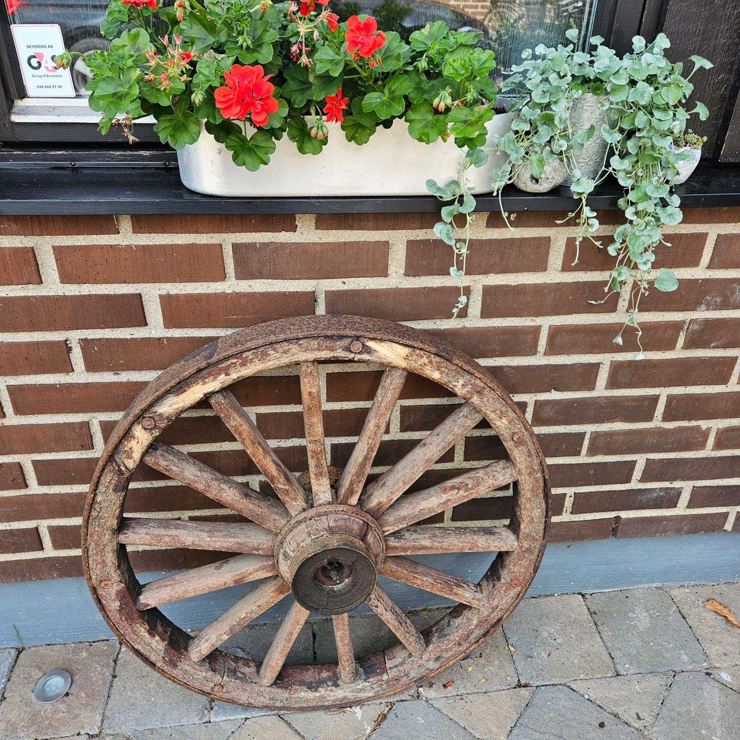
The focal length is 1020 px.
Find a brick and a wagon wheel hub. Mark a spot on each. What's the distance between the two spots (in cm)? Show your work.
Brick: pixel (140, 263), depth ≈ 155.0 cm
Wagon wheel hub: pixel (330, 557), depth ≈ 155.2 cm
Offset across the image ≈ 53.5 cm
Depth offset = 155.2 − 155.0 = 0.2 cm
Distance = √(offset across the image² + depth offset²) = √(53.5² + 0.2²) = 53.5 cm
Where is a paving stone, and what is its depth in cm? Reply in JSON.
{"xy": [645, 631], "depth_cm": 187.3}
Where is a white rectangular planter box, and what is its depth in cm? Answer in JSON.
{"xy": [337, 165], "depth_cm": 147.1}
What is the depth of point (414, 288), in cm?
161.9
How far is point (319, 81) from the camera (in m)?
1.365
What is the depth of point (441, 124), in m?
1.387
